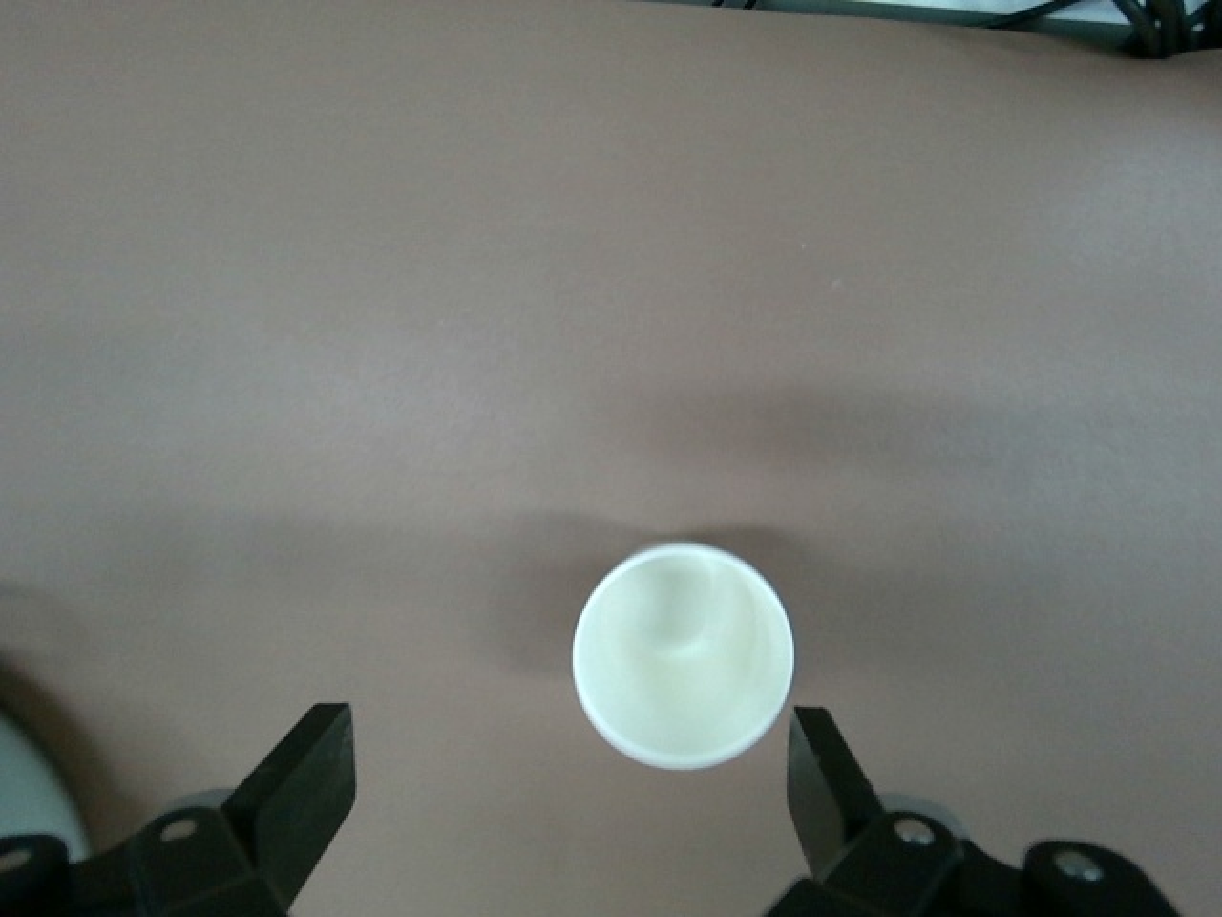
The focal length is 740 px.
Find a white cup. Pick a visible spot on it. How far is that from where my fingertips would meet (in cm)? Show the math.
Where the fingertips would meet: at (570, 746), depth: about 16.4 cm
White cup: at (682, 656), depth: about 33.7 cm
Ahead = object depth - fingertip depth = 33.7 - 16.4 = 17.3 cm
Right of the fingertips: about 4.0 cm
Down from the fingertips: about 2.4 cm
Straight-line distance = sqrt(ahead^2 + right^2 + down^2) = sqrt(17.3^2 + 4.0^2 + 2.4^2) = 17.9 cm
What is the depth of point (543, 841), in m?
0.35
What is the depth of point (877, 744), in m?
0.34
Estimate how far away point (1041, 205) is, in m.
0.32
